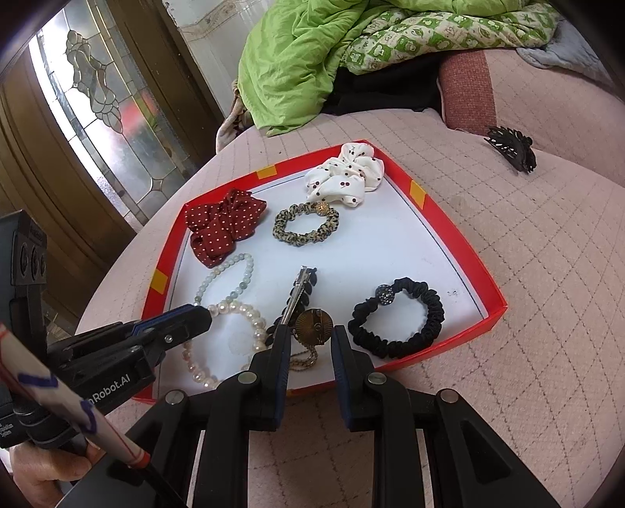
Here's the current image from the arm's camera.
How much extra depth does the point at (334, 178) have over the round gold brooch at (315, 324) (centimeters)? Answer: about 8.7 cm
For this image, determine the depth of the black leaf hair clip at (301, 291). [centimeters] Answer: about 17.1 cm
I want to know how far the point at (286, 316) is from the camera. [centimeters] Answer: about 16.3 cm
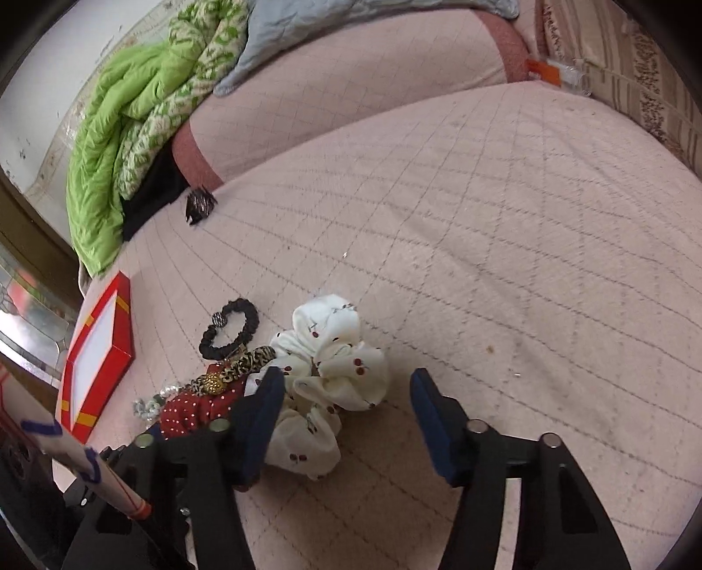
How much extra depth does the point at (273, 213) have over the point at (567, 262) (centimeters)? Answer: about 15.7 cm
For this image, determine the depth of the white cherry-print scrunchie at (333, 350). [centimeters] Answer: about 13.4 cm
I want to know how far the point at (308, 394) is from the camera. [centimeters] Answer: about 12.6 cm
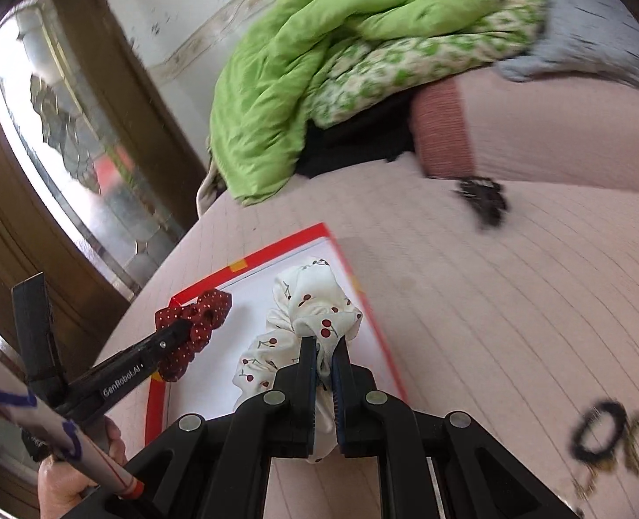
How much extra depth does the point at (345, 163) have over the black hair clip at (483, 199) (centimeters)? Answer: about 22.3 cm
For this image, determine the depth of the point at (234, 228). [centimeters] Answer: about 51.7 cm
I want to know how far the point at (295, 310) is from the camera. [centimeters] Answer: about 13.6 cm
